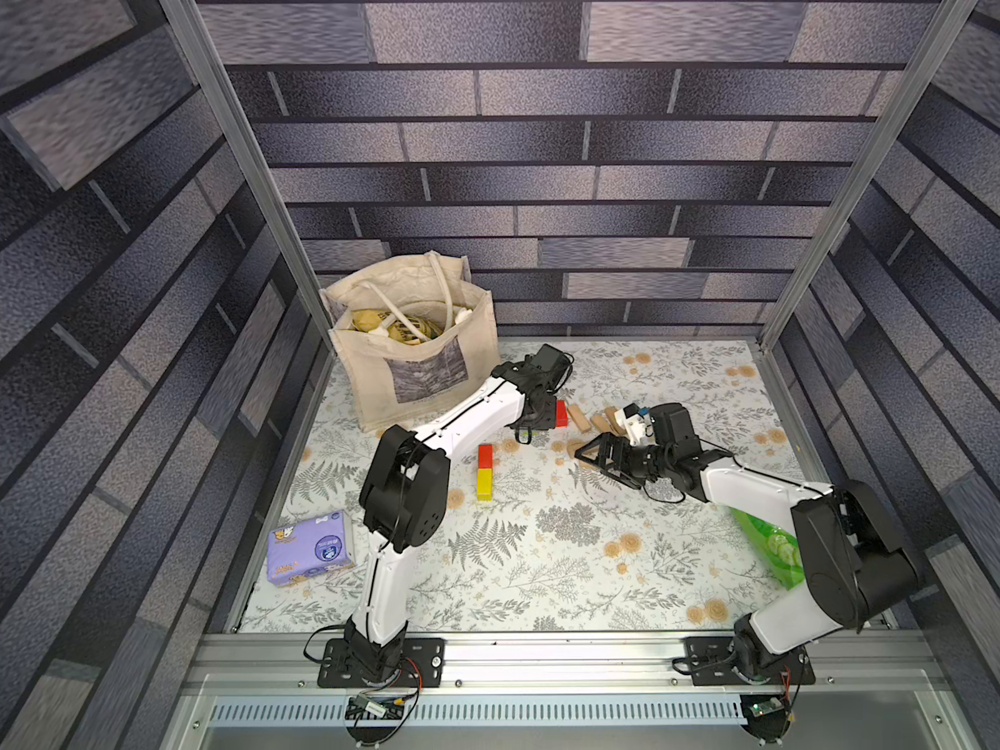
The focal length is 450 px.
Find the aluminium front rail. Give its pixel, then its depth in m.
(535, 661), 0.771 m
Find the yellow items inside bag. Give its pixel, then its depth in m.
(362, 320), 0.923 m
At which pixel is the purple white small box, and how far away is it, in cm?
(322, 544), 82.6 cm
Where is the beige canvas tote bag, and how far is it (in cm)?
(410, 329), 91.0 cm
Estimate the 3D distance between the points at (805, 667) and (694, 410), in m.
0.532
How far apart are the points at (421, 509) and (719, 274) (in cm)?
94.6
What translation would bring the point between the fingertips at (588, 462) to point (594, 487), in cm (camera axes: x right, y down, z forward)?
2.0, 6.4, 6.3
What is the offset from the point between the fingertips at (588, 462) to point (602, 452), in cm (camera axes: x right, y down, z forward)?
1.3, -3.4, -9.6
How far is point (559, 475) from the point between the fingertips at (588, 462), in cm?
11.2
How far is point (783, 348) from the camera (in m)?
1.221
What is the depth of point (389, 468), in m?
0.543
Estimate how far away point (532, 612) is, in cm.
81.0
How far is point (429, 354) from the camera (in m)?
0.861
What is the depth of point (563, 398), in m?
1.113
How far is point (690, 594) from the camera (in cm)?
82.6
